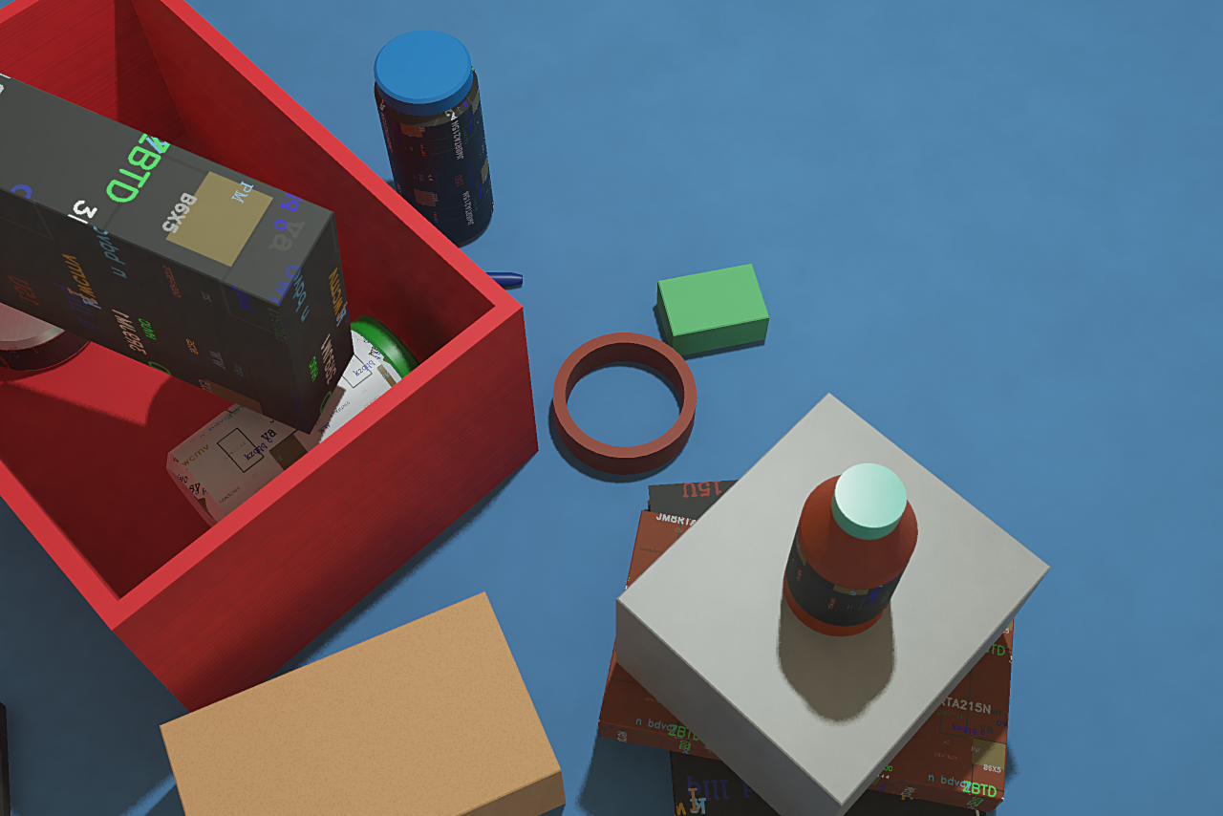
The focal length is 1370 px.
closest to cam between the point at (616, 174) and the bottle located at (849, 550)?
The bottle located at (849, 550)
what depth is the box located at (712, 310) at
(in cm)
~89.6 centimetres
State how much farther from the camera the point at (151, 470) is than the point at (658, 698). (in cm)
~12.8 centimetres
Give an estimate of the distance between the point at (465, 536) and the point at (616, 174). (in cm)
~29.7 centimetres
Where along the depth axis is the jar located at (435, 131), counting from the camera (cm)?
~84.6 centimetres
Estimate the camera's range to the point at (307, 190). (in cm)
~86.1 centimetres
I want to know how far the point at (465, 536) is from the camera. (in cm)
~85.1 centimetres
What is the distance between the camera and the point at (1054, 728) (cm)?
~79.2 centimetres
